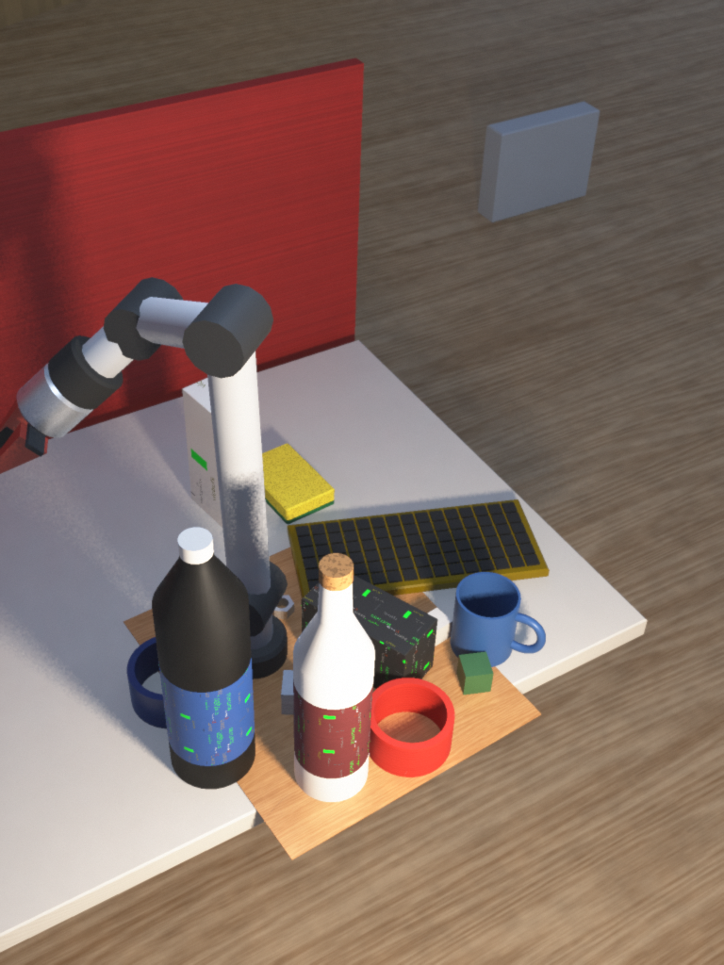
more distant of the keyboard at x=422, y=547 / the spot at x=356, y=743 ... The keyboard at x=422, y=547
depth at the mug at x=490, y=630 ... 1.30 meters
nearest pick (the nut at x=284, y=611, the spot at x=406, y=808) ... The nut at x=284, y=611
the keyboard at x=422, y=547 to the nut at x=284, y=611 dist ... 0.20 meters
